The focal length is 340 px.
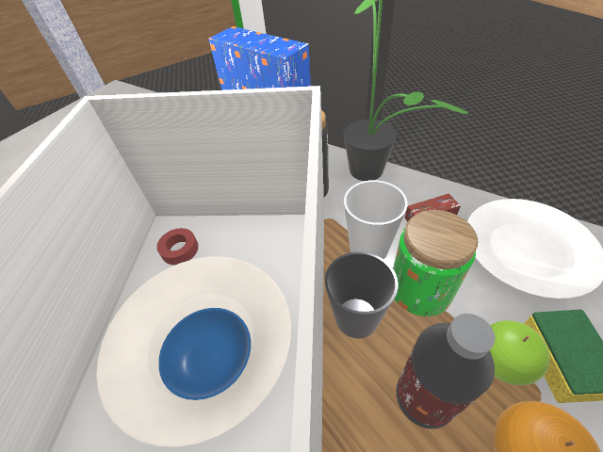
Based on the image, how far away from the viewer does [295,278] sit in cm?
48.7

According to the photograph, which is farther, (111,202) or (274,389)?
(111,202)

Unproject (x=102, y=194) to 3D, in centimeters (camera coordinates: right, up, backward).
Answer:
(-26.4, 4.2, -45.1)

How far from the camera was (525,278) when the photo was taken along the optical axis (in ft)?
1.505

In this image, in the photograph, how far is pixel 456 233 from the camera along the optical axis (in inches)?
14.60

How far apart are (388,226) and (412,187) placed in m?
0.210

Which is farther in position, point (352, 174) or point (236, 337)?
point (352, 174)

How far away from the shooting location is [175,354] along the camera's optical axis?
0.408 meters

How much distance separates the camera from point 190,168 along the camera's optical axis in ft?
1.649

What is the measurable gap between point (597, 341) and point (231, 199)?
1.638 feet

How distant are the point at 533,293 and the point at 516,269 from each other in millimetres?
48

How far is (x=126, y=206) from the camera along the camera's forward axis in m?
0.504

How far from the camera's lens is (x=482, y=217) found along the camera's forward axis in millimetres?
525

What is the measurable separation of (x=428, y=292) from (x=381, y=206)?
146 millimetres

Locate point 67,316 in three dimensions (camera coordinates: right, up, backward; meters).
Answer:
(-0.269, -0.104, -0.390)

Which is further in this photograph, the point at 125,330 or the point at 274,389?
the point at 125,330

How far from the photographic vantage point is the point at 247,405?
362 mm
